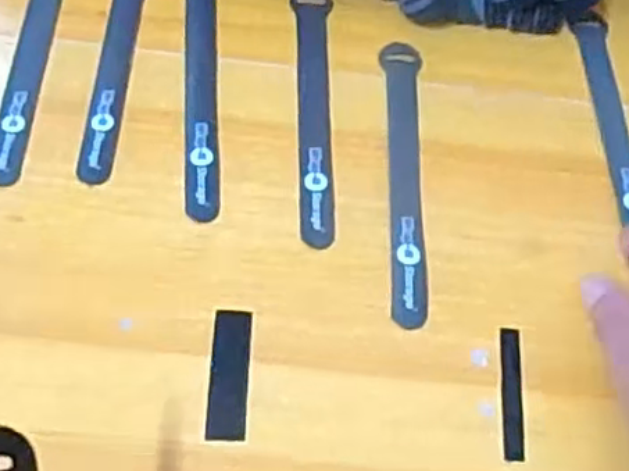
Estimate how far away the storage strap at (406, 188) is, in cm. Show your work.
Edge pixels: (399, 44), (408, 331)
Physical size ≈ 16.9 cm
Apparent size = √((408 - 399)² + (331 - 44)²) = 287 px
Focal length ≈ 840 px
Distance = focal length · physical size / apparent size = 840 · 16.9 / 287 = 49.5 cm
